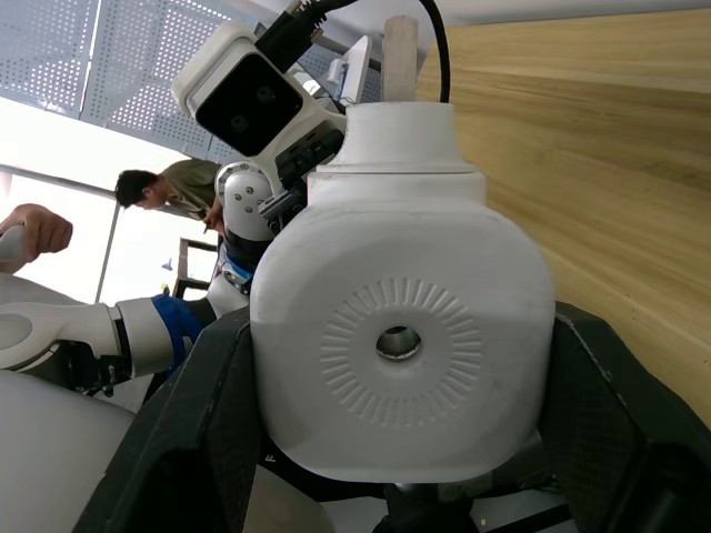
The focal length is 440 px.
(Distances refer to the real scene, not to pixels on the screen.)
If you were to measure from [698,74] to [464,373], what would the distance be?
309 millimetres

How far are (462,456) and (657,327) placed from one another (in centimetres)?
23.5

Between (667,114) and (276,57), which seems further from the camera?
(667,114)

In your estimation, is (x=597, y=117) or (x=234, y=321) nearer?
(x=234, y=321)

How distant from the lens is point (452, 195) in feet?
0.26

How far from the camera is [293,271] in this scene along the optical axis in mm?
75

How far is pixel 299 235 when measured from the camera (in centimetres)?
7.6

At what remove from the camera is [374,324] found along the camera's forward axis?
0.256 ft

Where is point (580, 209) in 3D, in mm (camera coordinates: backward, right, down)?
(-322, 168, -44)

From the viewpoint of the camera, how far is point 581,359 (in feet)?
0.24

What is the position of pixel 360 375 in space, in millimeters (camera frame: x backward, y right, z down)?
(-81, 1, 20)

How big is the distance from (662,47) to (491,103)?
167 millimetres

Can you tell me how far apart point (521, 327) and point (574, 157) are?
0.31 m

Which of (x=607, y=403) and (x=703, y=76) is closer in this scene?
(x=607, y=403)

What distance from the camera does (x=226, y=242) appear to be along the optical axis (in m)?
0.35

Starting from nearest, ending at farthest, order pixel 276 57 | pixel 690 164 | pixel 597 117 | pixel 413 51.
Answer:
pixel 413 51 → pixel 276 57 → pixel 690 164 → pixel 597 117

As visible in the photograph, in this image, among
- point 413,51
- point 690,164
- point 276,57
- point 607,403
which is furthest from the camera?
point 690,164

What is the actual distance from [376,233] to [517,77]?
1.380 ft

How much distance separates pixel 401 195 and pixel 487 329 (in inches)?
1.11

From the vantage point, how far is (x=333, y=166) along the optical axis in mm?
84

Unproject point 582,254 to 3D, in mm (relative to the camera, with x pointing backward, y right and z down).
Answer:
(-312, 164, -10)

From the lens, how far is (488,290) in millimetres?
76

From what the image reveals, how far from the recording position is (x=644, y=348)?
261 millimetres
